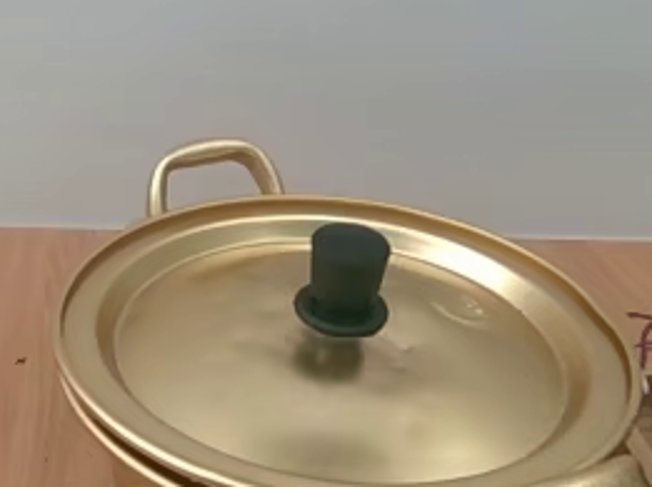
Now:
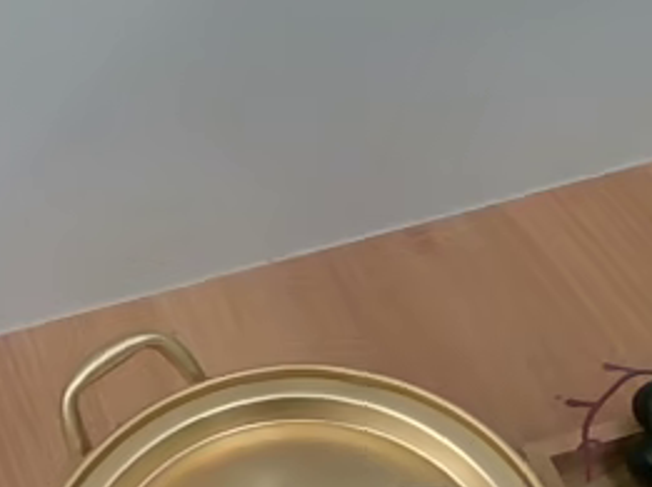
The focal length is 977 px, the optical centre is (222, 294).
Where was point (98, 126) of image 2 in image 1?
[239, 26]
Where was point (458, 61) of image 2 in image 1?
[567, 64]
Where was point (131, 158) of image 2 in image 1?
[257, 70]
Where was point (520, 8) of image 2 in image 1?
[631, 26]
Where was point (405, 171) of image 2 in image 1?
[499, 172]
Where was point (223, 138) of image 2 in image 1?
[343, 78]
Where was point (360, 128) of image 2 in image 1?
[467, 108]
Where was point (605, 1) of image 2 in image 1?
out of view
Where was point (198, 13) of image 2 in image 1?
out of view
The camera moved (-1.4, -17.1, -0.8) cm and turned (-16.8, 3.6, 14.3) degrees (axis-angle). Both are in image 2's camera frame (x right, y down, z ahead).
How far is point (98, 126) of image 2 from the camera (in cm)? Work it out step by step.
In image 1: (239, 26)
Lens distortion: small
With the camera's turn undone = (239, 26) rotated by (16.8, -3.6, -14.3) degrees = (60, -305)
Shift in y = -305 - 126 = -431 px
Pixels from centre = -305 - 294 = -599 px
Depth = (focal length * move down - pixels from centre * move ahead) / shift = (977 * (-17.1) - (-599) * (-0.8)) / (-431) = (-16706.7 - 479.2) / (-431) = -17185.9 / (-431) = 39.9 cm
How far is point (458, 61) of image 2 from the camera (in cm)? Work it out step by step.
In image 1: (567, 64)
Lens distortion: small
With the camera's turn undone = (567, 64) rotated by (16.8, -3.6, -14.3) degrees = (428, -345)
Shift in y = -345 - 61 = -406 px
Pixels from centre = -345 - 294 = -639 px
Depth = (focal length * move down - pixels from centre * move ahead) / shift = (977 * (-17.1) - (-639) * (-0.8)) / (-406) = (-16706.7 - 511.2) / (-406) = -17217.9 / (-406) = 42.4 cm
